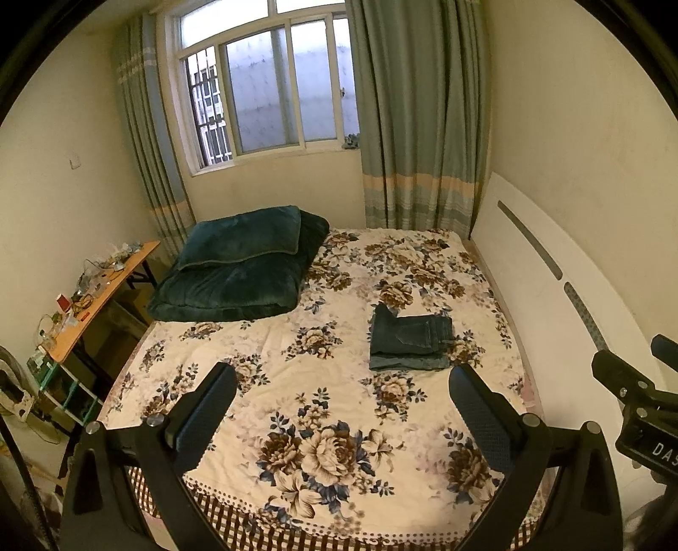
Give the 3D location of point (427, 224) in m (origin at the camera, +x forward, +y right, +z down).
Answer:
(1.631, 0.574, -0.425)

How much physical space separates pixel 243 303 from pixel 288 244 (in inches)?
13.53

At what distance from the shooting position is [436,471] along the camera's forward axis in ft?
1.77

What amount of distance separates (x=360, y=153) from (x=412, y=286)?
92.5 centimetres

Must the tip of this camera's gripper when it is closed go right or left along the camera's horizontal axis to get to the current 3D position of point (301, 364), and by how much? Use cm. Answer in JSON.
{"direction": "left", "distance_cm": 14.1}

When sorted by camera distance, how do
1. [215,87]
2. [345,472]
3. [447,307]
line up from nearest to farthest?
[345,472] < [447,307] < [215,87]

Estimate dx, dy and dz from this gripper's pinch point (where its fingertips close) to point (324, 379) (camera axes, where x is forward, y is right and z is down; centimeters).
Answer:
(68.7, -5.7, 27.2)

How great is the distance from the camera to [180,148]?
1489 millimetres

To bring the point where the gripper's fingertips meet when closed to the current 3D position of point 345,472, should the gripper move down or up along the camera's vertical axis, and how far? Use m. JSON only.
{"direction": "down", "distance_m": 0.467}

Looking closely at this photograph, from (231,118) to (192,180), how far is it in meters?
0.58

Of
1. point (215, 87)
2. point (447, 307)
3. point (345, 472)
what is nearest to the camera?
point (345, 472)

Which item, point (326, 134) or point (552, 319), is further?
point (326, 134)

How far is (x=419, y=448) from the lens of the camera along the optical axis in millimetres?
605

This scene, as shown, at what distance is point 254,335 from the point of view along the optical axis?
99.1cm

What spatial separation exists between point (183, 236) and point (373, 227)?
152.3cm

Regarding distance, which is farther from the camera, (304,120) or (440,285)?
(304,120)

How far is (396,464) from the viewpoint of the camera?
1.885 feet

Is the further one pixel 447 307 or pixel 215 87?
pixel 215 87

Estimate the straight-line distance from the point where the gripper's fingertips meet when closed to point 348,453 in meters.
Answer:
0.65

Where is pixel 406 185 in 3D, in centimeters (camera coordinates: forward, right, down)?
(147.6, 39.5, -63.3)

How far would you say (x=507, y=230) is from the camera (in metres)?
1.10

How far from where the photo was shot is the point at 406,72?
99.7 cm

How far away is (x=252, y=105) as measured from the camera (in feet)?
4.64

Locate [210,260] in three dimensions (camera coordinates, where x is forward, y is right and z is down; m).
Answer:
(1.138, -0.640, -0.133)

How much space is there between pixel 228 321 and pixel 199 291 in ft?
0.68

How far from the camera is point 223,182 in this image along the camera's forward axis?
1.66 meters

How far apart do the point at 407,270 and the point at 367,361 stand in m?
0.54
